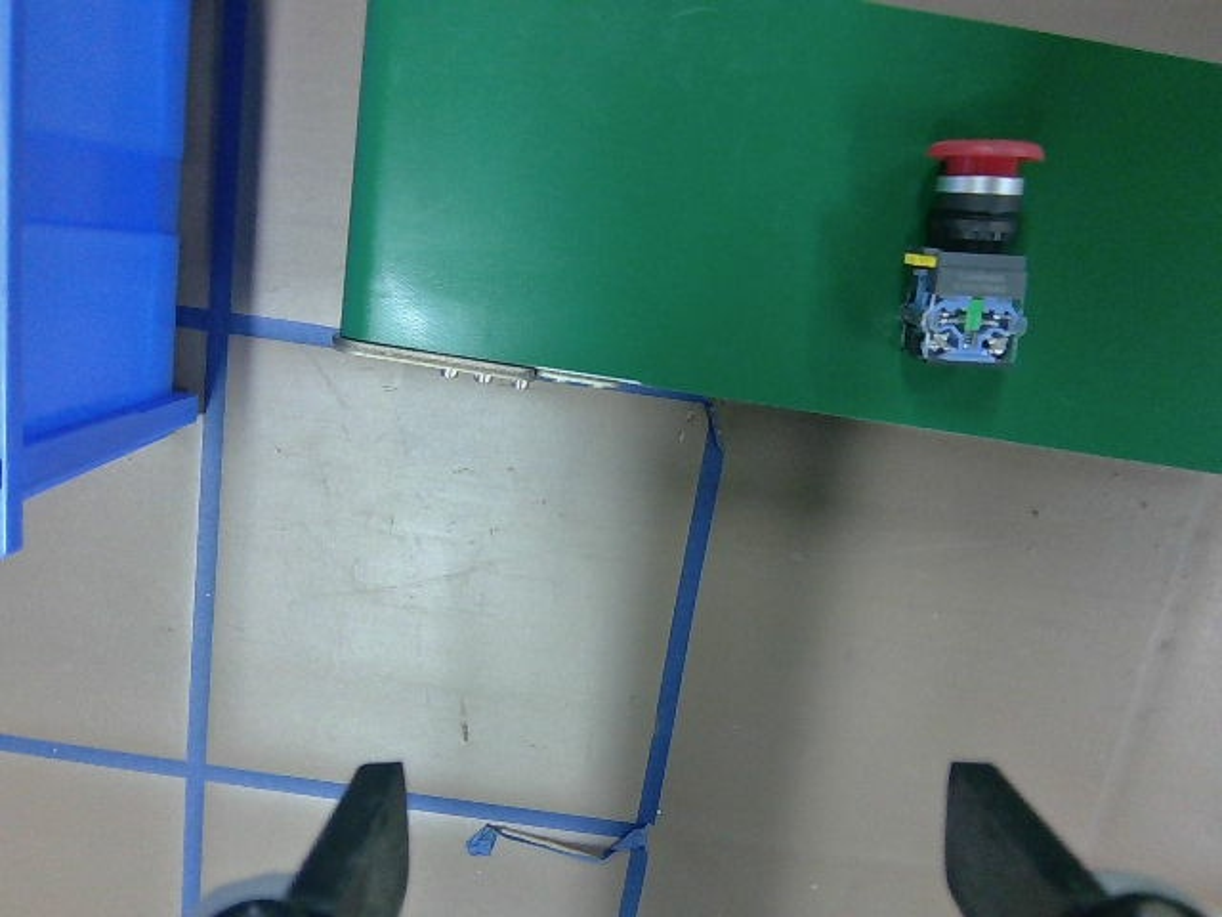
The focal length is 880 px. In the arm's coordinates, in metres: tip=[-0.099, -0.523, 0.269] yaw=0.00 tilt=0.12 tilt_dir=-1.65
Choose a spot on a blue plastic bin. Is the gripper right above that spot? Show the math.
Blue plastic bin: at (96, 67)
Spot straight below the gripper: (646, 456)
Error right in the image: about -0.199 m
Error up in the image: about 0.162 m
Image right, in the arm's axes = (cos(yaw), sin(yaw)) = (cos(0.00), sin(0.00)) = (1.000, 0.000)
Image up, in the arm's axes = (-sin(yaw), cos(yaw)) = (0.000, 1.000)
Move = error right * image right + error up * image up = -0.199 * (1.000, 0.000) + 0.162 * (0.000, 1.000) = (-0.199, 0.162) m
New position = tip + move = (-0.099, -0.523) + (-0.199, 0.162) = (-0.298, -0.361) m
Length of the move = sqrt((-0.199)^2 + 0.162^2) = 0.257 m
Lined up (within 0.02 m)? 0.257 >= 0.02, so no
